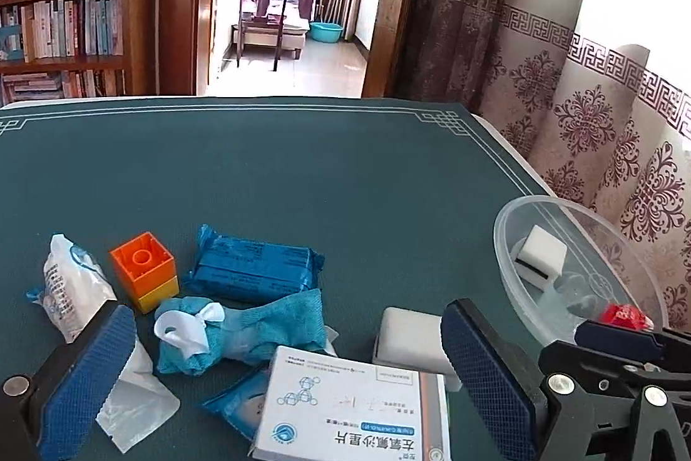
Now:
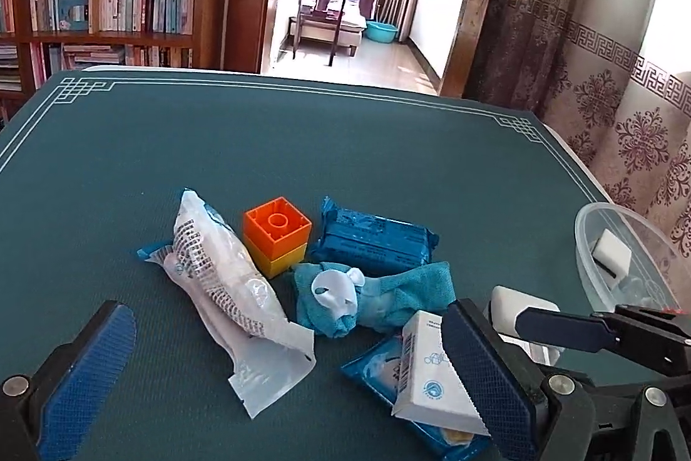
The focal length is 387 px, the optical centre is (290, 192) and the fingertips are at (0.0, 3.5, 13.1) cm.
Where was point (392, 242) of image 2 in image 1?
[267, 269]
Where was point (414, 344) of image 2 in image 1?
[269, 383]
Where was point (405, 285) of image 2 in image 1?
[269, 318]
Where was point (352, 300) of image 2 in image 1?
[199, 340]
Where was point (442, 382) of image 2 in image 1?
[297, 424]
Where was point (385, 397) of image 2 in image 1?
[247, 435]
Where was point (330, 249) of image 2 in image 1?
[202, 281]
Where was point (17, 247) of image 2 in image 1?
out of view
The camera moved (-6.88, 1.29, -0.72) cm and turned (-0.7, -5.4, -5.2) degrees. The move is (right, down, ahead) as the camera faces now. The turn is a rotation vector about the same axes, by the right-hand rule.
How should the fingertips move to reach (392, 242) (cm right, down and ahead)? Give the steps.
Match in image 1: (267, 269)
Lens distortion: small
With the camera's turn undone = (267, 269) rotated by (0.7, 5.4, 5.2) degrees = (297, 263)
Parallax in x = 297 − 392 = -95 px
Pixels from centre = 297 − 290 = 7 px
Depth = (focal length × move right − pixels from centre × move ahead) / parallax = (387 × (-6.88) − 7 × (-0.72)) / (-95) = (-2662.56 − (-5.04)) / (-95) = -2657.52 / (-95) = 28.0 cm
Right of the camera ≈ 7.5 cm
Down from the camera ≈ 3.7 cm
From the fingertips = (right, down, depth) − fingertips = (7.5, 3.7, 28.0) − (0.0, 3.5, 13.1) = (7.5, 0.2, 14.9) cm
Between the fingers? no
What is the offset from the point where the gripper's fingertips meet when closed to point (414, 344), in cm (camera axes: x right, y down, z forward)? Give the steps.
Match in image 1: (269, 383)
Lens distortion: too large to triangulate
Depth by eye ≈ 18.8 cm
Right of the camera ≈ 6.6 cm
Down from the camera ≈ 8.1 cm
From the fingertips = (right, down, depth) − fingertips = (6.6, 8.1, 18.8) − (0.0, 3.5, 13.1) = (6.6, 4.6, 5.7) cm
Between the fingers? no
